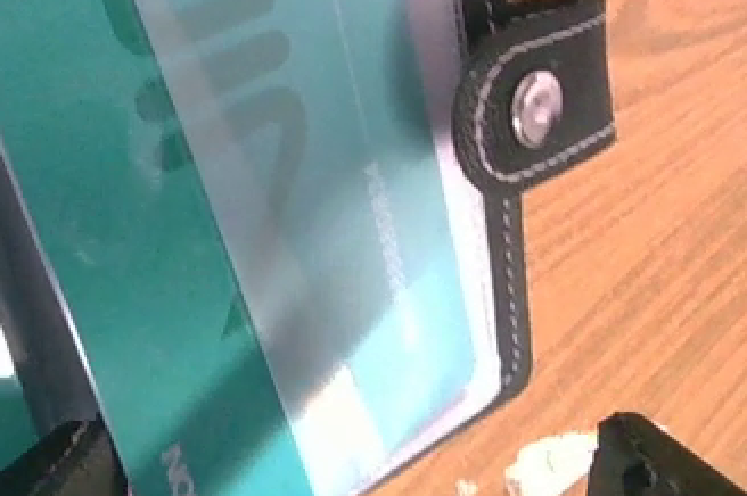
| measured depth of the teal credit card at pixel (206, 103) | 3.8 inches |
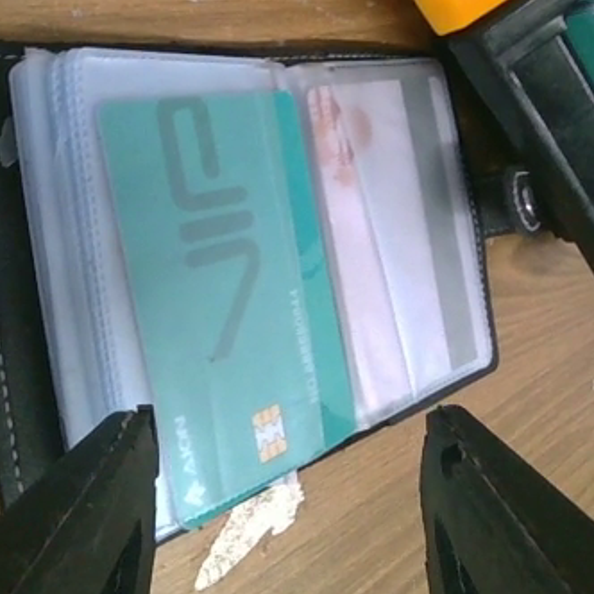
| measured depth of the teal credit card at pixel (220, 233) | 5.9 inches |
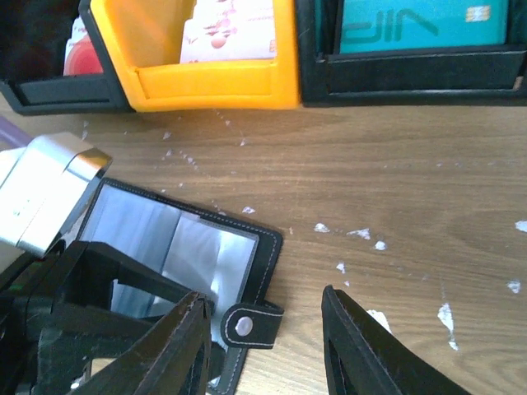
| measured depth of the card holder at pixel (218, 255) | 8.3 inches |
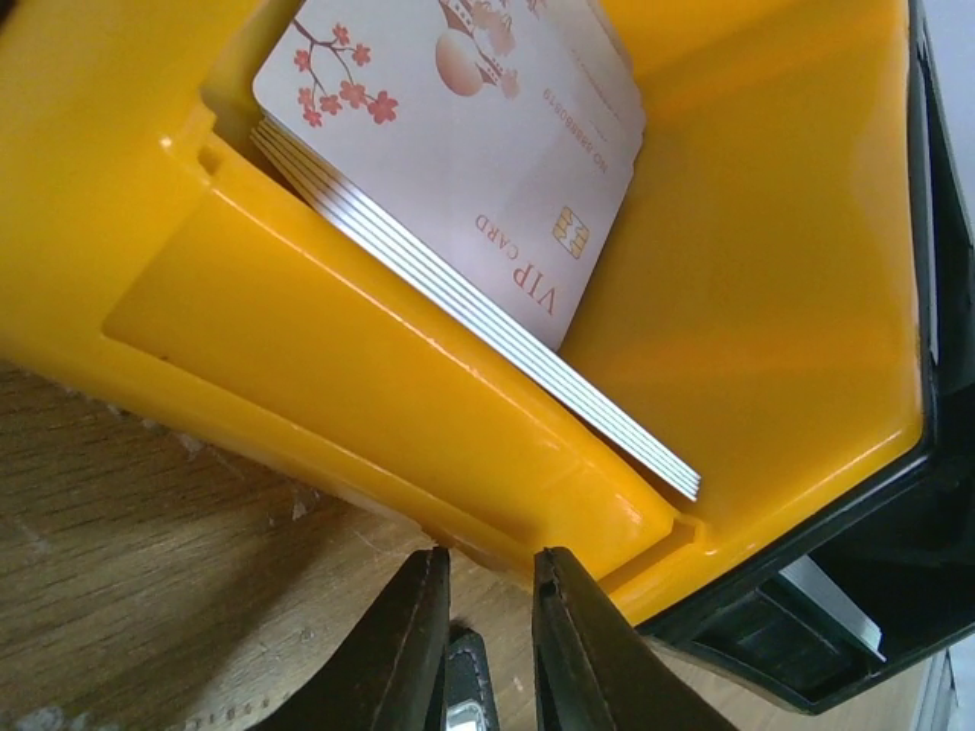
| measured depth of the pale patterned card at pixel (451, 107) | 4.7 inches |
